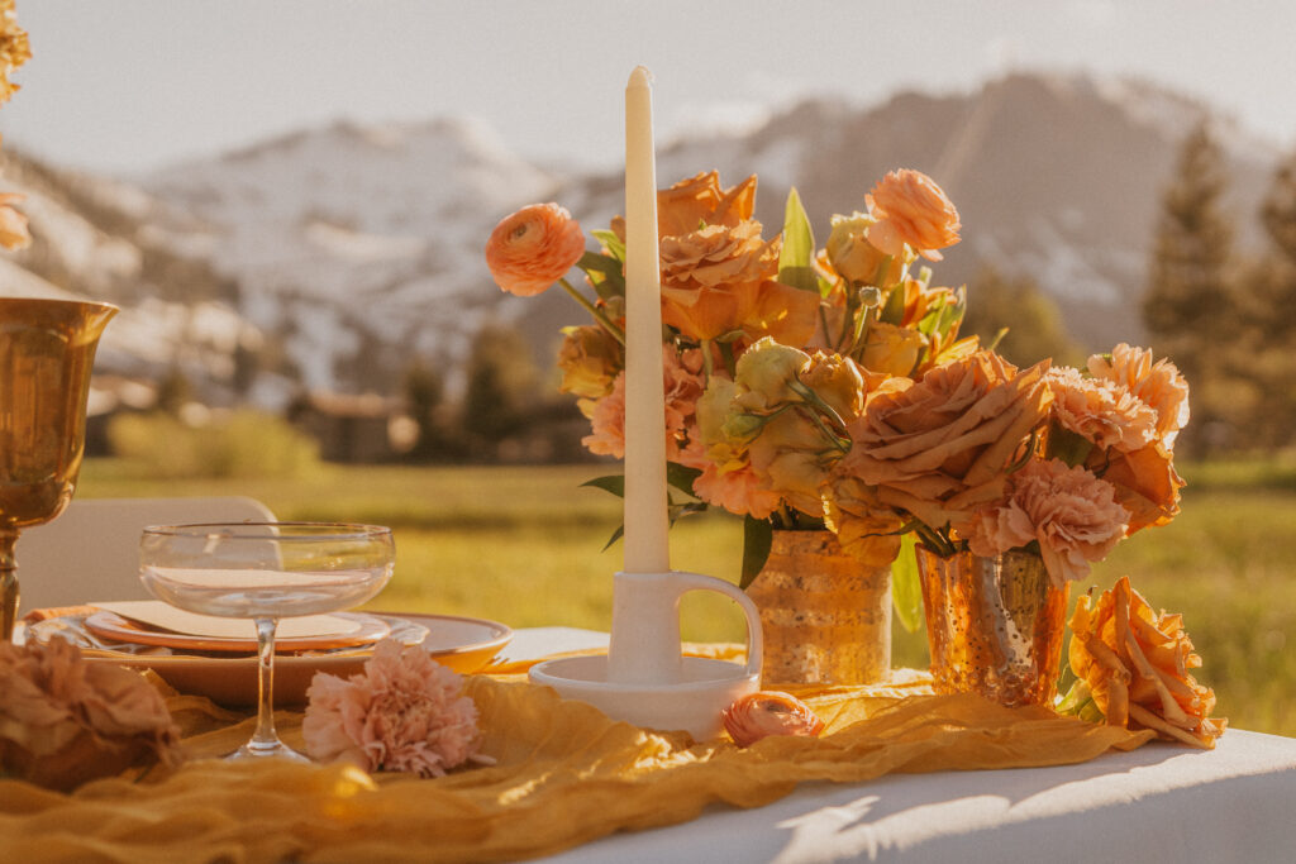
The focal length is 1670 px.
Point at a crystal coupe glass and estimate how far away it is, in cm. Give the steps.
Pixel: (265, 585)
Edges: (148, 587), (389, 577)
Size in the image = sqrt((389 - 148)^2 + (587 - 577)^2) = 241 px
True size ≈ 10.4 cm
Distance from the camera = focal length * true size / size in the image = 1670 * 10.4 / 241 = 72.1 cm
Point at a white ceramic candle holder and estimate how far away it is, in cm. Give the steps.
Pixel: (658, 658)
Edges: (532, 673), (762, 645)
Size in the image = sqrt((762 - 532)^2 + (673 - 645)^2) = 232 px
True size ≈ 11.4 cm
Distance from the camera = focal length * true size / size in the image = 1670 * 11.4 / 232 = 82.1 cm
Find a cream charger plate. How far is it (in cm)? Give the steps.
Pixel: (298, 671)
Edges: (91, 659), (510, 636)
Size in the image = sqrt((510 - 91)^2 + (659 - 636)^2) = 420 px
True size ≈ 21.3 cm
Distance from the camera = focal length * true size / size in the image = 1670 * 21.3 / 420 = 84.7 cm
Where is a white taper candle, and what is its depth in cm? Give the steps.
Pixel: (644, 345)
Edges: (641, 66), (648, 572)
Size in the image = sqrt((648 - 641)^2 + (572 - 66)^2) = 506 px
True size ≈ 25.2 cm
Distance from the camera = focal length * true size / size in the image = 1670 * 25.2 / 506 = 83.2 cm
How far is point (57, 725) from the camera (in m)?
0.664
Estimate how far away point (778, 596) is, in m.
0.964
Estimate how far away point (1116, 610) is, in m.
0.846
